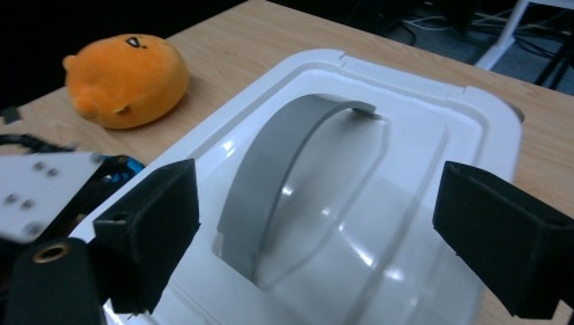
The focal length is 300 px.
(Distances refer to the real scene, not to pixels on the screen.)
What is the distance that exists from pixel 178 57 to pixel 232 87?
8.9 centimetres

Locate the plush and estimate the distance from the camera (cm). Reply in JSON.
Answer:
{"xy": [126, 81], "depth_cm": 34.2}

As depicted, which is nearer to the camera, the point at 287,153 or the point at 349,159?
the point at 287,153

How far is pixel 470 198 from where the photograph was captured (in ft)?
0.267

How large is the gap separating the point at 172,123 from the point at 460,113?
343 millimetres

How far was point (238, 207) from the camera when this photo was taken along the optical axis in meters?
0.127

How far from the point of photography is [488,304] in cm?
23.0

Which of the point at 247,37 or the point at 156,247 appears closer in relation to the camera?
the point at 156,247

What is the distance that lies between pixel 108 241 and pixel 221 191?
0.110 m

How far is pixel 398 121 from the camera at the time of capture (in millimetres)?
187

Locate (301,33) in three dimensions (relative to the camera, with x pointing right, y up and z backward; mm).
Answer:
(27, 239, -545)

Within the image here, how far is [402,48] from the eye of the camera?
0.486 meters

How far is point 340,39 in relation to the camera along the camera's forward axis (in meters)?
0.519

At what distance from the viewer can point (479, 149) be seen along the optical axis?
16.8cm

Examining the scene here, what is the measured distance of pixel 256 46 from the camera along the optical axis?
20.64 inches

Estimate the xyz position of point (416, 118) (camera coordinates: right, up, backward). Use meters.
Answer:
(0.083, 0.028, -0.187)

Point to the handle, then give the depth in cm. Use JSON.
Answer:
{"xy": [264, 171], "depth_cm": 12.5}

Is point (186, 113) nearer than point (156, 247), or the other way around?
point (156, 247)

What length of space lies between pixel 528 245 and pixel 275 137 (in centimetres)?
9.3
